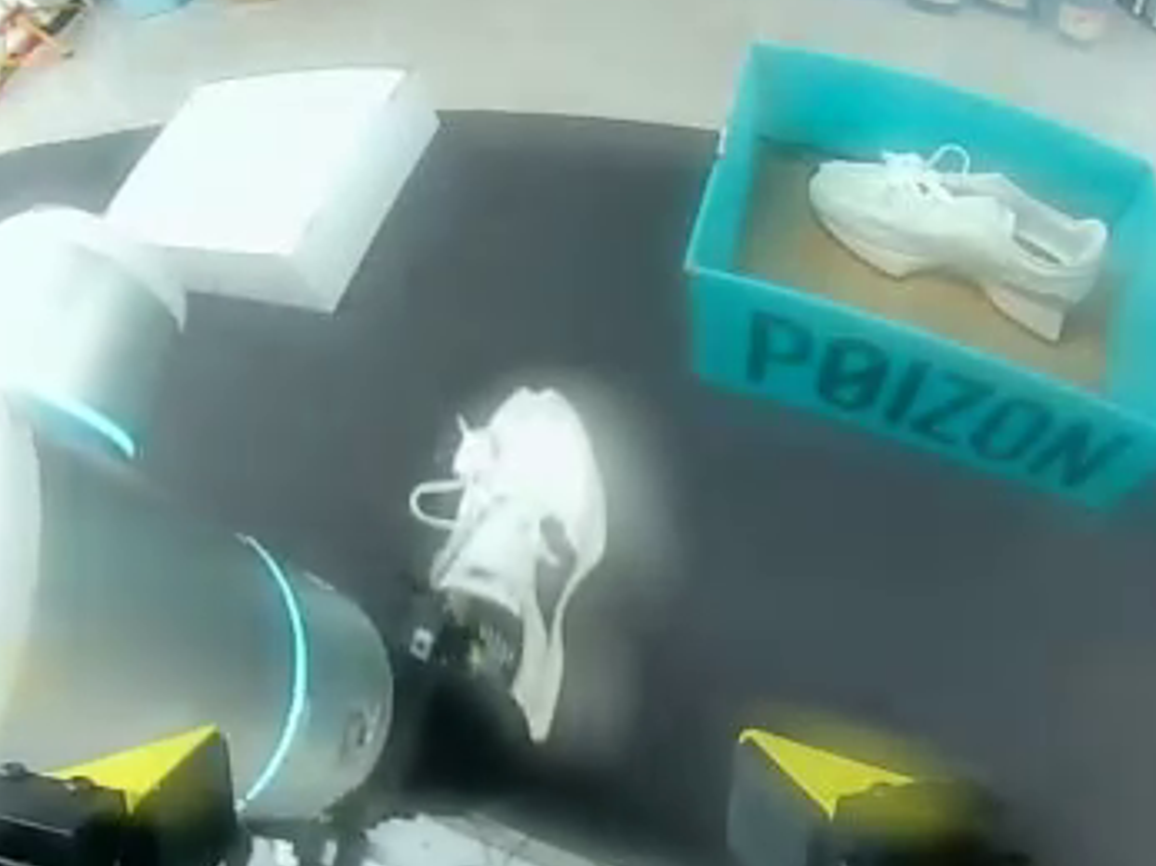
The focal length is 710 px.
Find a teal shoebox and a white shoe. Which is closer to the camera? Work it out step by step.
Teal shoebox: pixel (907, 361), depth ≈ 41.8 cm
White shoe: pixel (531, 514), depth ≈ 52.2 cm
Compare the depths: 41.8 < 52.2
Closer: teal shoebox
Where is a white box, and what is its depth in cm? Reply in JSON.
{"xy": [271, 178], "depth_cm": 69.4}
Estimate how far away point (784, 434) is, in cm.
54.9
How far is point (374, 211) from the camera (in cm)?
72.9
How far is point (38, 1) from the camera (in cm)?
323.6
